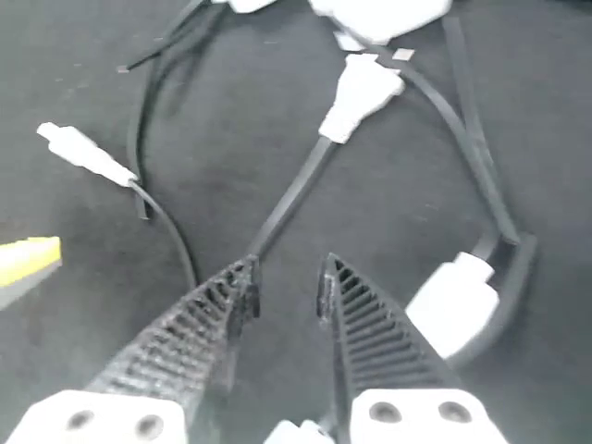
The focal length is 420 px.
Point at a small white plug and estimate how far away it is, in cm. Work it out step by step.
Location: (366, 87)
Edge pixels: (325, 119), (382, 67)
Apparent span = sqrt((382 - 325)**2 + (119 - 67)**2) = 77 px
Actual span ~ 3.7 cm
Depth = focal length * actual span / apparent span = 420 * 3.7 / 77 = 20.2 cm
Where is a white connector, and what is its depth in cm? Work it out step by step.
Location: (68, 142)
Edge pixels: (80, 165), (94, 142)
Apparent span = sqrt((94 - 80)**2 + (165 - 142)**2) = 27 px
Actual span ~ 1.4 cm
Depth = focal length * actual span / apparent span = 420 * 1.4 / 27 = 21.8 cm
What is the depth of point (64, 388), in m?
0.21
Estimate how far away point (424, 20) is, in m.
0.20
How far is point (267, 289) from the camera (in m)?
0.20
